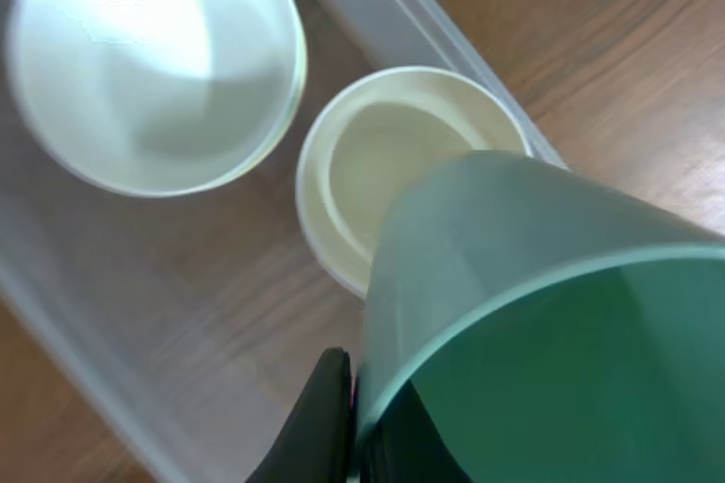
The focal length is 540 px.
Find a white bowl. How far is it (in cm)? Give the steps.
Location: (157, 57)
Endpoints: (17, 102), (290, 0)
Size in the image = sqrt((290 - 17)^2 + (102 - 0)^2) = 291 px
Actual size ≈ 12.1 cm
Distance = focal length * actual size / size in the image = 540 * 12.1 / 291 = 22.5 cm
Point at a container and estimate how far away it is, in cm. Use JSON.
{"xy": [175, 298], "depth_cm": 29.8}
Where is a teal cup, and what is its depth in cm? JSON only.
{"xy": [620, 350], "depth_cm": 13.8}
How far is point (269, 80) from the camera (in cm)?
24.8
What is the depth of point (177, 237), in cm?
29.7
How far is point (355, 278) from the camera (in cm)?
18.3
